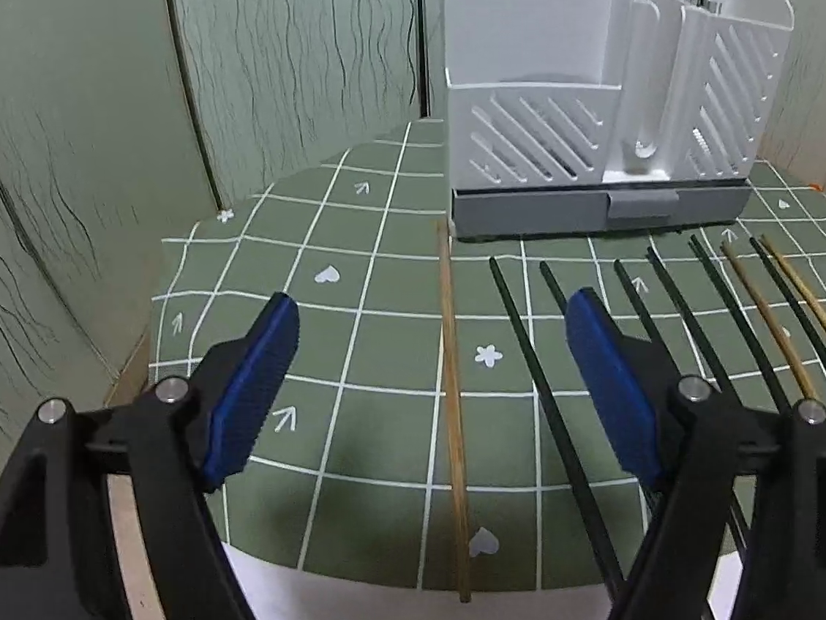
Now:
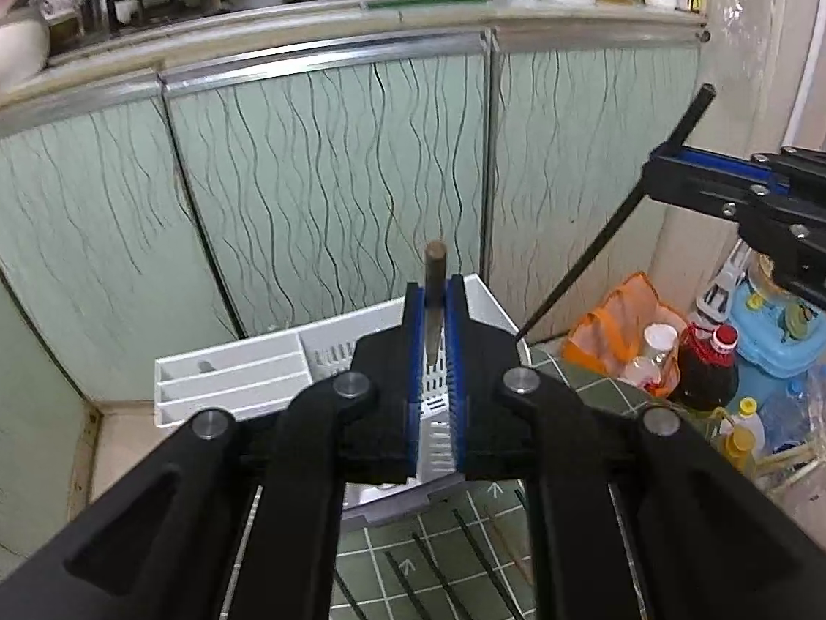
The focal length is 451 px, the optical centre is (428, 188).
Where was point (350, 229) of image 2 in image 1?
hidden
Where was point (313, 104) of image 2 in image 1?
out of view
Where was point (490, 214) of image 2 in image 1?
hidden
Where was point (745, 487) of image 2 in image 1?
on the gripper
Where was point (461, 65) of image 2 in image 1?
out of view
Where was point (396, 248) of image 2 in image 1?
hidden
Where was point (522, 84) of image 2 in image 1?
out of view
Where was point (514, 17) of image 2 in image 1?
out of view
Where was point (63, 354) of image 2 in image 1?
[217, 152]
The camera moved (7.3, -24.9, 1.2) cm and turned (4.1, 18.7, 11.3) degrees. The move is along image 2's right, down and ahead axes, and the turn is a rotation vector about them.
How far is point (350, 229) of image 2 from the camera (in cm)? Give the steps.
Same point in image 1: hidden, so can't triangulate
Depth by eye ≈ 68.6 cm
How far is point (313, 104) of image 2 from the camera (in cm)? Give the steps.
Same point in image 1: out of view, so can't triangulate
Depth by eye ≈ 57.8 cm
